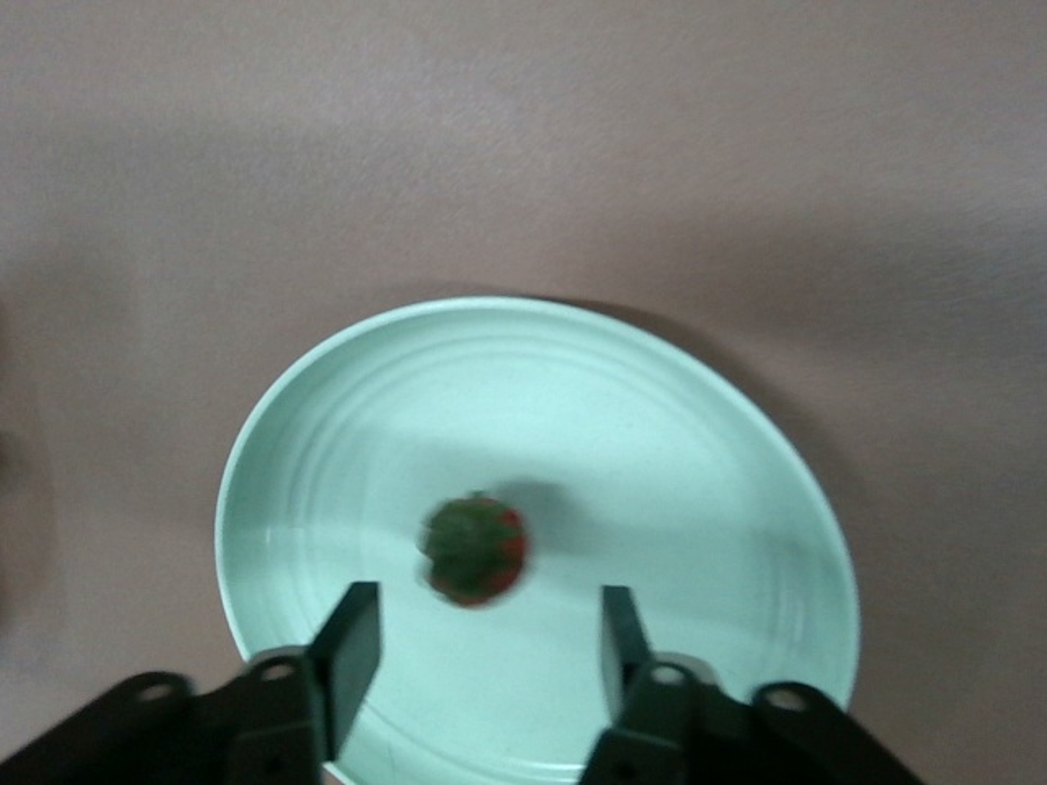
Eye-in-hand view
Q: How much jaw opening does the strawberry located at (475, 547) require? Tell me briefly.
A: Looks like 0.029 metres.
